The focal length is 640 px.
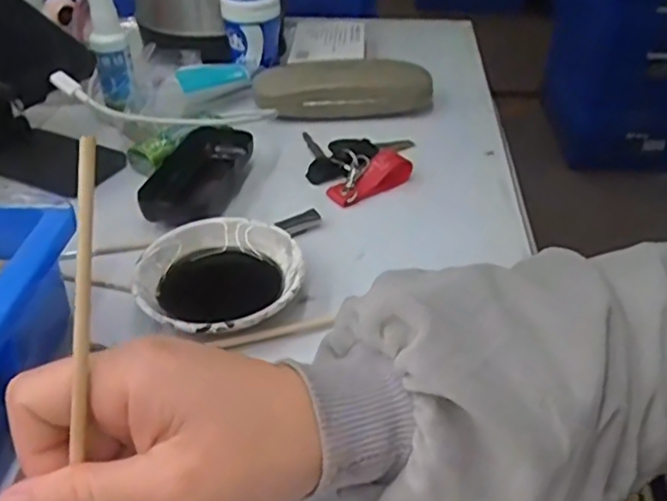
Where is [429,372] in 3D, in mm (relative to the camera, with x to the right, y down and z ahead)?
(33, 42, 219)

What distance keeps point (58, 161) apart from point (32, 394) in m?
0.343

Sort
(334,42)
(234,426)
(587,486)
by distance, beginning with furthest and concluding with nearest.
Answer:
(334,42), (587,486), (234,426)

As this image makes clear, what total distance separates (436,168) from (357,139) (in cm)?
6.9

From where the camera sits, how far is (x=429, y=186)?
1.593ft

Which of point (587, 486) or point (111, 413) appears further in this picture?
point (587, 486)

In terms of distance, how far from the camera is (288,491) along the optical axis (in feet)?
0.689

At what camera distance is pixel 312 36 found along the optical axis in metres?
0.649

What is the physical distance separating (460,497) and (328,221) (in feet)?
0.804

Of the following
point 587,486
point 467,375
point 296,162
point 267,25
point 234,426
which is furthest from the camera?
point 267,25

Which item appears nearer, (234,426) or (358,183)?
(234,426)

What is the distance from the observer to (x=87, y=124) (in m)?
0.529

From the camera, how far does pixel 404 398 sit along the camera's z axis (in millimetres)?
231

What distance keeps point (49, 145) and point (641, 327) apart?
0.455 meters

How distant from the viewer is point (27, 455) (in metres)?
0.204

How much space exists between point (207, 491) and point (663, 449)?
0.196 meters

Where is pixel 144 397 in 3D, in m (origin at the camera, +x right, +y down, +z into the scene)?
(-0.060, 0.046, 0.201)

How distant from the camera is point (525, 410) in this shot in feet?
0.733

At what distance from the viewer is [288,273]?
371 millimetres

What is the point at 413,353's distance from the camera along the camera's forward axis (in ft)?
0.733

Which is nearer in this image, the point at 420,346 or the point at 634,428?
the point at 420,346

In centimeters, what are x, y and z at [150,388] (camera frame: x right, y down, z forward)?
(-5.8, 4.3, 20.1)

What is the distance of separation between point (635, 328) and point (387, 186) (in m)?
0.231
